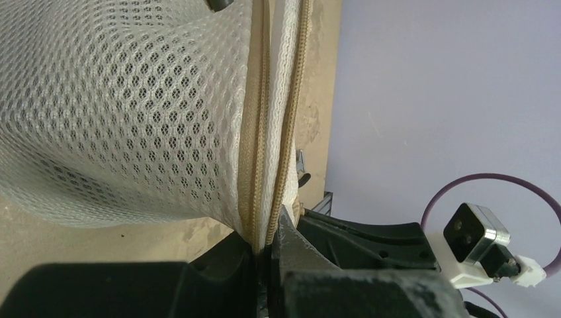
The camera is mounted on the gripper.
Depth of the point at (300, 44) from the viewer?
roughly 83 mm
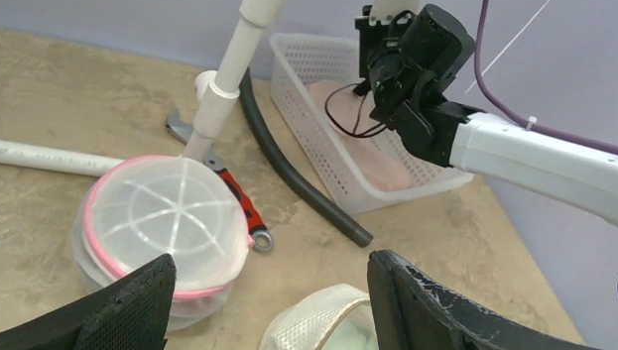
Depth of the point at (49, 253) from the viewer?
roughly 429 mm
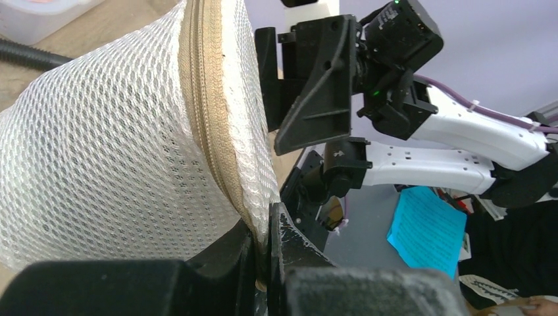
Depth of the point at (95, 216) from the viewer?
roughly 132 mm
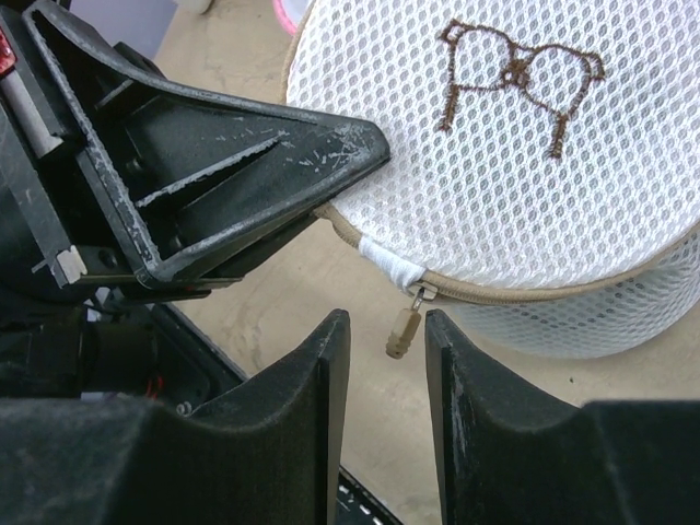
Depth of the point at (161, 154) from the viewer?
roughly 164 mm
